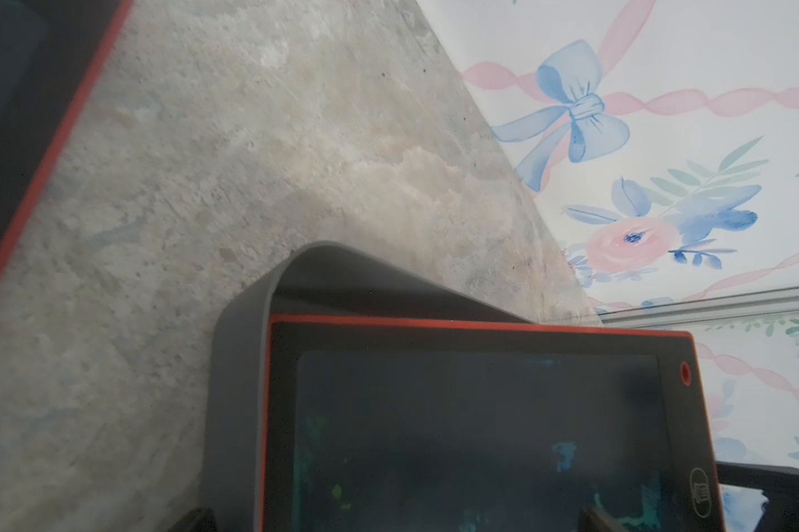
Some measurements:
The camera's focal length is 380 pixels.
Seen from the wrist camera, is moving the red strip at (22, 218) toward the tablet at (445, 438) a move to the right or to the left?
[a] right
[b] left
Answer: [a] right
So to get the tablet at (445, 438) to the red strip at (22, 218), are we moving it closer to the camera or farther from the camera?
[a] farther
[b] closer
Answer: [b] closer
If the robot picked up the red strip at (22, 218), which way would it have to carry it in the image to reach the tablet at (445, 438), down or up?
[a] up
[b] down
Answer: [b] down
